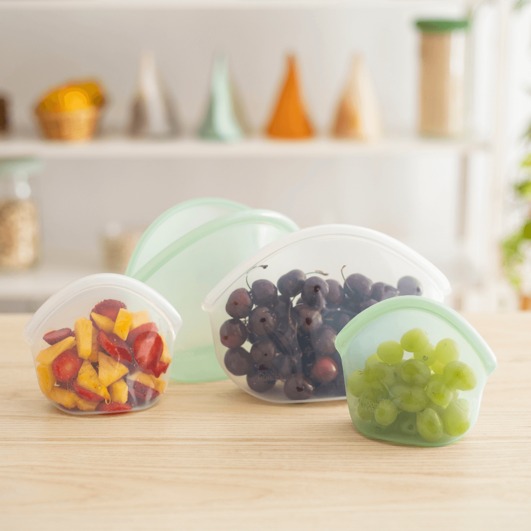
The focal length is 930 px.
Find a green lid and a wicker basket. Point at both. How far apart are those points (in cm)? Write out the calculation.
Green lid: at (441, 25), depth ~ 157.2 cm
Wicker basket: at (69, 123), depth ~ 161.4 cm
Offset across the image ~ 65.5 cm
Depth offset = 161.4 - 157.2 = 4.2 cm
Total distance = sqrt(offset across the image**2 + depth offset**2) = sqrt(65.5**2 + 4.2**2) = 65.6 cm
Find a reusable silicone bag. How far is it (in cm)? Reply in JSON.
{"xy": [311, 324], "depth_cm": 85.4}
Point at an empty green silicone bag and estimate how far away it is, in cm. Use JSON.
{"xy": [200, 273], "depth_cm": 89.6}
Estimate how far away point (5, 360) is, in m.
0.961
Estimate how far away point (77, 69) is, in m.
1.861
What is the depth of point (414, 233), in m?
1.950
